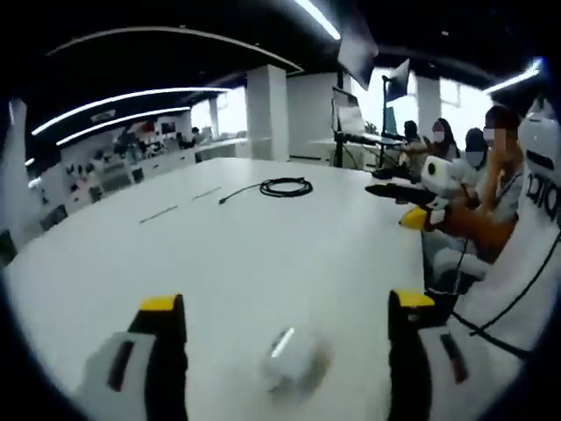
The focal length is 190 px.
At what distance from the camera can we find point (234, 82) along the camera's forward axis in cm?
437.7

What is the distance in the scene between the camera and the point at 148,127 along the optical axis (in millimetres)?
4146

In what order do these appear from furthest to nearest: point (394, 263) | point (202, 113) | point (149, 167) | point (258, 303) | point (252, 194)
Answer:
point (202, 113)
point (149, 167)
point (252, 194)
point (394, 263)
point (258, 303)

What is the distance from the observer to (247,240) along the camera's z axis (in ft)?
1.030

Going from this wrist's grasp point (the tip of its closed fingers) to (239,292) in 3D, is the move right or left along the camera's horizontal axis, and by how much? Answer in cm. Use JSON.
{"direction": "left", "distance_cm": 5.2}

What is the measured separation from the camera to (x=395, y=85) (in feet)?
3.657

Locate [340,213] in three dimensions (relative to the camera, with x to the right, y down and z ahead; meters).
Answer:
(0.125, 0.007, 0.394)

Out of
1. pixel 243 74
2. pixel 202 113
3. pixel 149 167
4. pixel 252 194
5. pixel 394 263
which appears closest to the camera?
pixel 394 263

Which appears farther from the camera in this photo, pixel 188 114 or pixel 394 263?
pixel 188 114

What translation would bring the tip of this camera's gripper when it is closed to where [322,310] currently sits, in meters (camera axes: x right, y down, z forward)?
(0.045, 0.060, 0.057)

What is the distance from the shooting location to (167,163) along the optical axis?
2.091 meters

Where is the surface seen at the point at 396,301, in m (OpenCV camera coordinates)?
(0.065, 0.052, 0.082)

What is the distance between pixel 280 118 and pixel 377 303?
187.15 inches

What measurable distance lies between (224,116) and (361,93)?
13.217ft

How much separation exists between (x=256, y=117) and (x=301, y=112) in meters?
1.405

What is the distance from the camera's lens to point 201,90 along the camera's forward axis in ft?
14.545

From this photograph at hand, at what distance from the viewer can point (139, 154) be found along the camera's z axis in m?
4.108

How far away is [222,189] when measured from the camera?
58.3cm

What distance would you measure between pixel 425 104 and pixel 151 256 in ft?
17.023

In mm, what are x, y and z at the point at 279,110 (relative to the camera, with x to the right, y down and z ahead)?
(-117, -2492, 4163)

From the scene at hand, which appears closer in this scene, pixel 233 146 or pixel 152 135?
pixel 233 146

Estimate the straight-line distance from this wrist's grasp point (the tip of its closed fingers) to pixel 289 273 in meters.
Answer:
0.122

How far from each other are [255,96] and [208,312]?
4.875 m

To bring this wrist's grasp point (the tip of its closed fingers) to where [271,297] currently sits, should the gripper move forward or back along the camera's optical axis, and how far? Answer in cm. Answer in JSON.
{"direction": "forward", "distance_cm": 7.8}

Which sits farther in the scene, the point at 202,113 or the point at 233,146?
the point at 202,113

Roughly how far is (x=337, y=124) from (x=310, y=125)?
14.524 ft

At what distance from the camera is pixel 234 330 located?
159 mm
